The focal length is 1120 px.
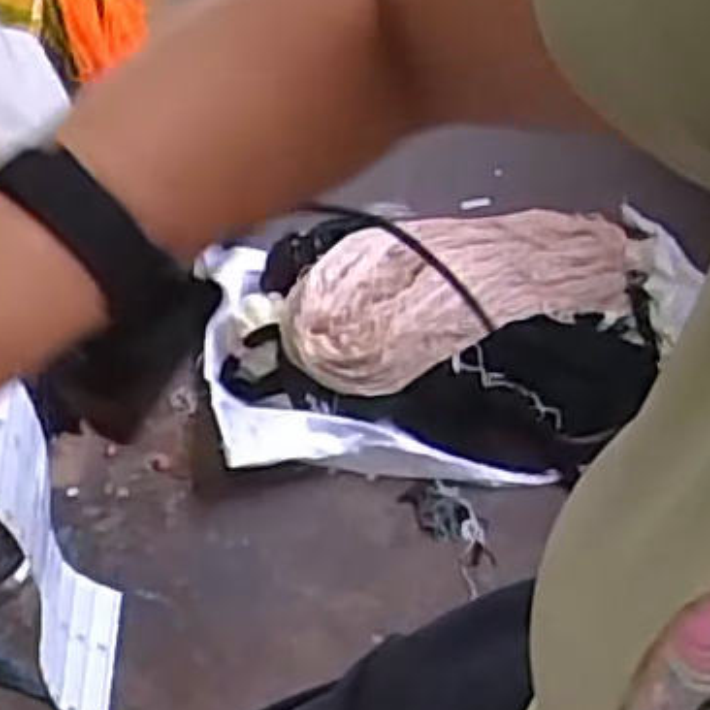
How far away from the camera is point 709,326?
0.283m

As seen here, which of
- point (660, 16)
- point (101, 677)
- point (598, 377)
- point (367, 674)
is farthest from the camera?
point (598, 377)

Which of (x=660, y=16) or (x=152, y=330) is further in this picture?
(x=152, y=330)

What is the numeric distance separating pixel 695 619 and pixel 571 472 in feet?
3.751

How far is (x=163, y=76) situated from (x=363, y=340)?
1.037m

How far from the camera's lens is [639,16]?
328 mm

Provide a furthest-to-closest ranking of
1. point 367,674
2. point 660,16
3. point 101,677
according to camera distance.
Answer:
point 101,677, point 367,674, point 660,16

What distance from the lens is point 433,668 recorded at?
59.2 cm

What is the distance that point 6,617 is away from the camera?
118.9 centimetres

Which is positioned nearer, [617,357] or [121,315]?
[121,315]

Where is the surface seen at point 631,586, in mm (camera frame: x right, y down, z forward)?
(71, 60, 286)

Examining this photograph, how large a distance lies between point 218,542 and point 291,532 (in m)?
0.088

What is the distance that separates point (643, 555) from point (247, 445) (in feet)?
3.534

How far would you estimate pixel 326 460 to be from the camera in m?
1.375

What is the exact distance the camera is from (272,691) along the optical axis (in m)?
1.191

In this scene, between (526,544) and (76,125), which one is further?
(526,544)

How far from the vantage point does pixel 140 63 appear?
1.252 ft

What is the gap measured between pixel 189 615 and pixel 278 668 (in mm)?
119

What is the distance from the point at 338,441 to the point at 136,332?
3.202 feet

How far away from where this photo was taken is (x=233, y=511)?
1349mm

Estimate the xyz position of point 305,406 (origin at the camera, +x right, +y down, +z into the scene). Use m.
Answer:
(-0.063, 0.066, 1.422)

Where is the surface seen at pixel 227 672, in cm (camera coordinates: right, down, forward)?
(-13.8, 34.5, 120.8)

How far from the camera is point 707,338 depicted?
0.282m
